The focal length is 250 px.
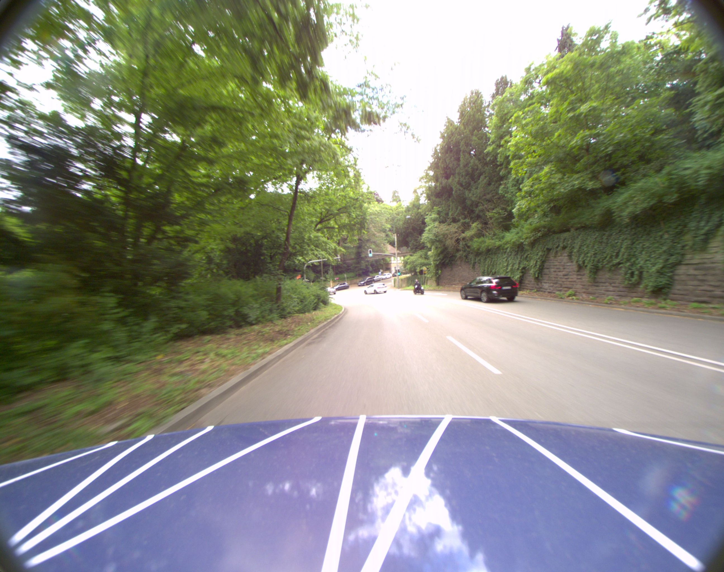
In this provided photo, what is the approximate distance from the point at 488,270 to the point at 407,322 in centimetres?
1561

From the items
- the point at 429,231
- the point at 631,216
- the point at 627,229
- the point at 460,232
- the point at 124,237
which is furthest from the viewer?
the point at 429,231

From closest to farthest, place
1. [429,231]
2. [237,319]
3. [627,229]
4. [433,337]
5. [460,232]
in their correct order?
[433,337] → [237,319] → [627,229] → [460,232] → [429,231]

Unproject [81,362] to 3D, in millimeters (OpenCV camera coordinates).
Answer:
(-4552, 1194, 4101)

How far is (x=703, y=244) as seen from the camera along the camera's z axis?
8.44 meters

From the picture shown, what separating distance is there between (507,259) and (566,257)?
5.67 metres

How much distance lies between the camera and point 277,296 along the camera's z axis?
11.1 metres

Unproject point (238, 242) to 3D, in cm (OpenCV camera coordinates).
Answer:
(-752, -275, 1525)

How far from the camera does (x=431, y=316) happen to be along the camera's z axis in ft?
41.7

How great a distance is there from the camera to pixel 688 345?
589cm

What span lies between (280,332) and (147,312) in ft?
11.8

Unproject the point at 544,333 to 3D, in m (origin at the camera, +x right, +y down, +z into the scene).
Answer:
(5.57, 1.36, 7.80)

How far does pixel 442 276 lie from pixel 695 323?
76.6 feet

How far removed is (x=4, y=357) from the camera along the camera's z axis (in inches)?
148

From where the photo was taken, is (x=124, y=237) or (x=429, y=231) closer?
(x=124, y=237)

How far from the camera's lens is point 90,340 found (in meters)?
4.51

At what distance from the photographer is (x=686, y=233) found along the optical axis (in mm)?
8952

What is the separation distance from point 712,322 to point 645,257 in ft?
11.3

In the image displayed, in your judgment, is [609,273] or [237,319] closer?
[237,319]

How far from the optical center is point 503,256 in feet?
68.9

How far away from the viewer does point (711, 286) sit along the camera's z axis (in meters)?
8.35

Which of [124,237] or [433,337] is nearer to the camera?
[124,237]

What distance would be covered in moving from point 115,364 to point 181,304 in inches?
100
